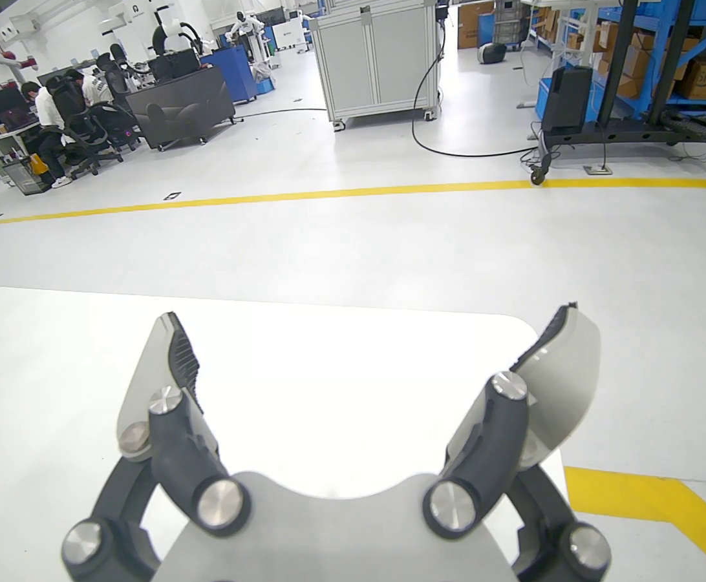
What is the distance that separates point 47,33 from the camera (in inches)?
148.64

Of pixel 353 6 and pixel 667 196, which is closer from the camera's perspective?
pixel 667 196

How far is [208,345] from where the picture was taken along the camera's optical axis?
1.238 feet

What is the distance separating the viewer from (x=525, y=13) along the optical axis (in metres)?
3.76

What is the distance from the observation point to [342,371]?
319 millimetres

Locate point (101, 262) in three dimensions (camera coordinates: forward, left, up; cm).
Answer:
(160.2, 135.6, 15.4)

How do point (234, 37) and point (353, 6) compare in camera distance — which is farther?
point (234, 37)

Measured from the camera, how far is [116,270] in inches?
60.09

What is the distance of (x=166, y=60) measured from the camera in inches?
87.17

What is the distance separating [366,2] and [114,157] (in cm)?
244.3

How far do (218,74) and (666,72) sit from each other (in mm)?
3158

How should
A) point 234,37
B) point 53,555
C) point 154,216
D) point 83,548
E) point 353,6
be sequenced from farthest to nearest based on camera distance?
1. point 234,37
2. point 353,6
3. point 154,216
4. point 53,555
5. point 83,548

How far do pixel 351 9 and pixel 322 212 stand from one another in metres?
1.75

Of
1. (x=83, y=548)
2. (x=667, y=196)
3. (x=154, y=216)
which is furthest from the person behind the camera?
(x=154, y=216)

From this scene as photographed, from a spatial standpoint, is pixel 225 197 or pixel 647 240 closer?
pixel 647 240

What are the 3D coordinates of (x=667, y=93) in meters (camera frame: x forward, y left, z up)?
(1.395, -1.601, 1.004)

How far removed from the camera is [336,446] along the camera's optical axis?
10.54 inches

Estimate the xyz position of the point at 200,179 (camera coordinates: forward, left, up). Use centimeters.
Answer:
(226.2, 114.3, 83.5)

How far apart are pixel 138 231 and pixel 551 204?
2287 mm

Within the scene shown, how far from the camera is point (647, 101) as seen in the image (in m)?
1.66

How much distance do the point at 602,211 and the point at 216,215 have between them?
203.3 cm

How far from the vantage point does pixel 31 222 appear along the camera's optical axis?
217.7 cm

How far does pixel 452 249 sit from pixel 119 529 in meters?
1.39
